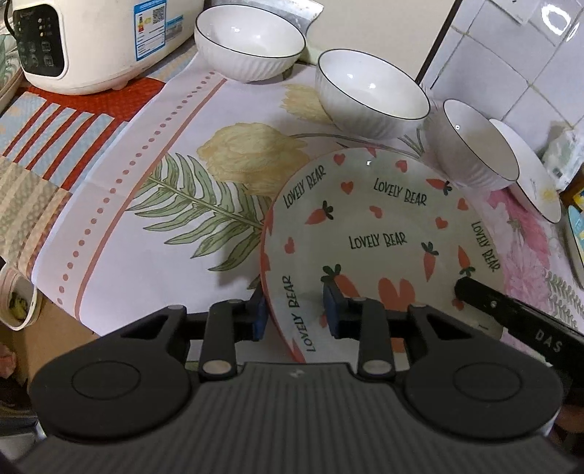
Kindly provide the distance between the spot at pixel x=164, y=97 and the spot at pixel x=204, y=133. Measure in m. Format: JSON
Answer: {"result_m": 0.073}
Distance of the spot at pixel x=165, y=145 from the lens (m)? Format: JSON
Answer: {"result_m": 0.204}
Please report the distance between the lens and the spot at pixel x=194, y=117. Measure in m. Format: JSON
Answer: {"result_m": 0.224}
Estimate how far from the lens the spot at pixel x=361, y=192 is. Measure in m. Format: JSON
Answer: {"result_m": 0.209}
